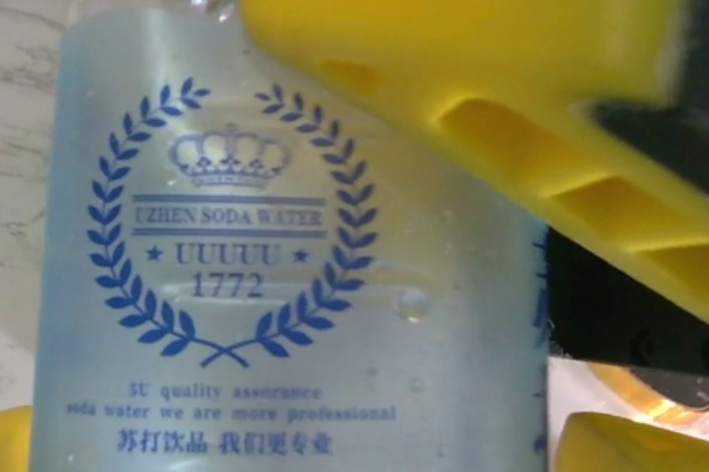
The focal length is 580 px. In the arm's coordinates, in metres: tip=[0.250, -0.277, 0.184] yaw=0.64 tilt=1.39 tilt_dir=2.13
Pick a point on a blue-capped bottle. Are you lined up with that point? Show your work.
Blue-capped bottle: pixel (291, 401)
Going straight down, the gripper lands at: (308, 440)
Offset right in the image ≈ -0.014 m
Offset up in the image ≈ -0.014 m (measured parallel to the ground, though from here the point appears above the landing spot)
Image right, in the arm's axes = (cos(yaw), sin(yaw)) = (cos(0.64), sin(0.64)) = (0.802, 0.597)
Image up, in the arm's axes = (-sin(yaw), cos(yaw)) = (-0.597, 0.802)
Move = offset right × image right + offset up × image up = -0.014 × (0.802, 0.597) + (-0.014) × (-0.597, 0.802) = (-0.003, -0.020) m
Target = tip + move = (0.250, -0.277) + (-0.003, -0.020) = (0.247, -0.297) m
Distance to move = √((-0.003)² + (-0.020)²) = 0.02022 m
Lined up (within 0.02 m)? 0.02022 ≥ 0.02, so no
